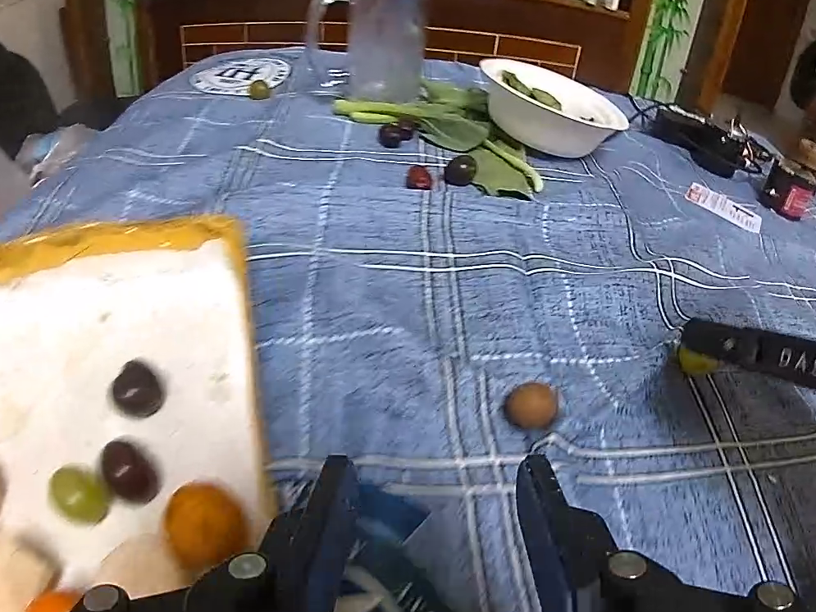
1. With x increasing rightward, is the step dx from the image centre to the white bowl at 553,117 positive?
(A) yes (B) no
A
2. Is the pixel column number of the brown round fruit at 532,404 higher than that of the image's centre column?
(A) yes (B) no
A
